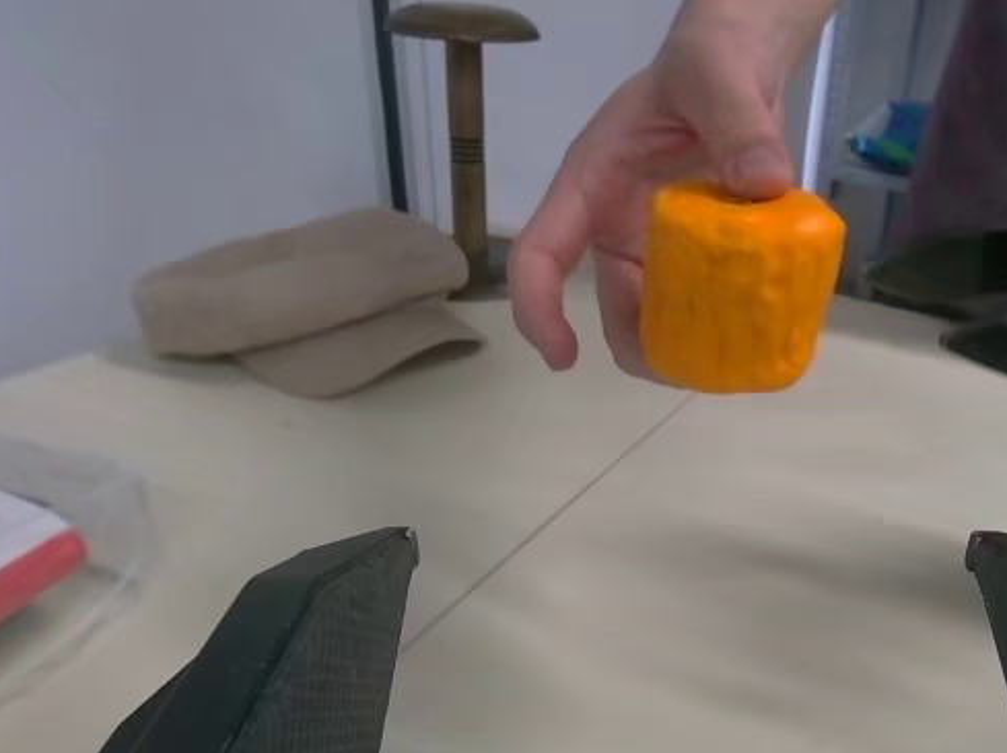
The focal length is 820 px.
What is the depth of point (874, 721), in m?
0.300
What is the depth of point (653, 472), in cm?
45.9
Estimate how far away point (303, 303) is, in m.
0.525
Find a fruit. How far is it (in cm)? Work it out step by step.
Pixel: (740, 284)
Edges: (734, 392), (748, 199)
Span in the image = sqrt((748 - 734)^2 + (392 - 199)^2) = 194 px
Physical span: about 5.4 cm
Distance from the camera = focal length * physical span / span in the image = 820 * 5.4 / 194 = 22.8 cm
